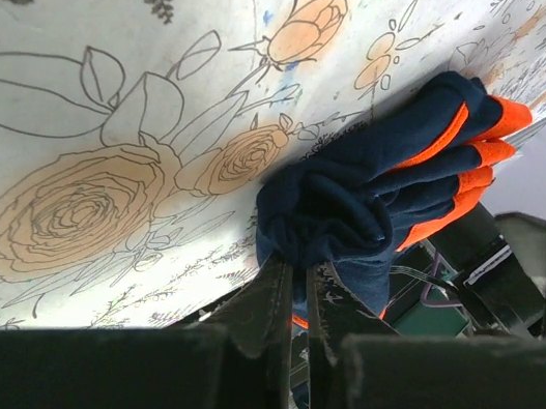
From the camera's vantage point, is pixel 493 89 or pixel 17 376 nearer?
pixel 17 376

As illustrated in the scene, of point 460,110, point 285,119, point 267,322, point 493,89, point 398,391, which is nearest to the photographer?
point 398,391

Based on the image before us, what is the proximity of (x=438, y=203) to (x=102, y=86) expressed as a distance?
0.498ft

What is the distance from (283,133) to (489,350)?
91mm

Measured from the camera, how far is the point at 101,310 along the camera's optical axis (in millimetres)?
137

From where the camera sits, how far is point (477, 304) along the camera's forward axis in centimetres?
39.0

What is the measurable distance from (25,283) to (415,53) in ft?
0.382

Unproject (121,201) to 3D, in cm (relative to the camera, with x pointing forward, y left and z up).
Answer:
(9.5, 3.1, 0.1)

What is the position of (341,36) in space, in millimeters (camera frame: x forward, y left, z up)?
(96, -15, 37)

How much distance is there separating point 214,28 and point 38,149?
3.3cm

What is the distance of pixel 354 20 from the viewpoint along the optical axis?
93 mm

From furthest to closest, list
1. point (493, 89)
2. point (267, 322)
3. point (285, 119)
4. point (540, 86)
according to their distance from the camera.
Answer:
point (540, 86), point (493, 89), point (285, 119), point (267, 322)

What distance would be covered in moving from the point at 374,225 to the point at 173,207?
0.198 feet

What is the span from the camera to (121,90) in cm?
7.0

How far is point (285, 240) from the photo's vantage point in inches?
4.91

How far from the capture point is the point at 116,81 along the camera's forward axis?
68 millimetres

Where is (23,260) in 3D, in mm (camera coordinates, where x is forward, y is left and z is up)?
(91, 49, -11)

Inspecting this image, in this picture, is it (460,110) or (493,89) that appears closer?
(460,110)

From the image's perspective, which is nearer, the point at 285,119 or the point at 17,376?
the point at 17,376

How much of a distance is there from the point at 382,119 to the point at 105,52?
114mm

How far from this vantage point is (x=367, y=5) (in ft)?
0.301

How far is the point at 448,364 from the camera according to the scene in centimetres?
3.2

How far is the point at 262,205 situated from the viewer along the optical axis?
5.16 inches
